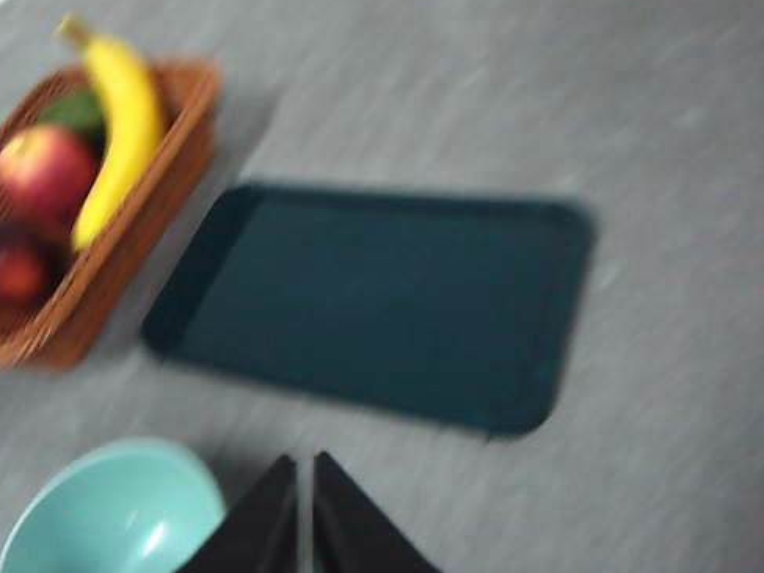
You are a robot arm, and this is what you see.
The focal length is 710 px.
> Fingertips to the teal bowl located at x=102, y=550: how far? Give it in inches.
11 inches
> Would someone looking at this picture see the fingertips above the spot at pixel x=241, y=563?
yes
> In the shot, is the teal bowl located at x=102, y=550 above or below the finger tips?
below
